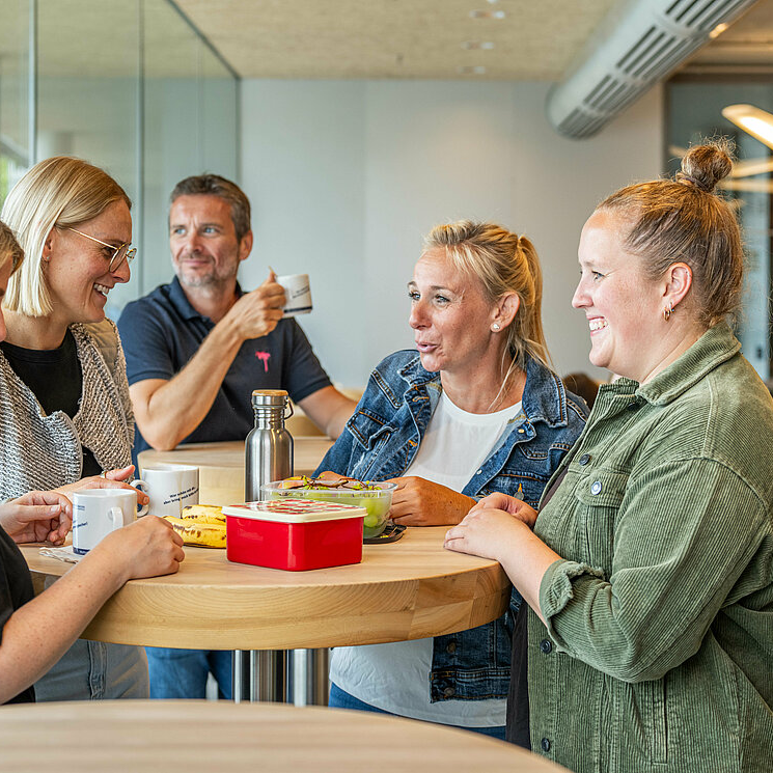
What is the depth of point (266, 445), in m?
2.002
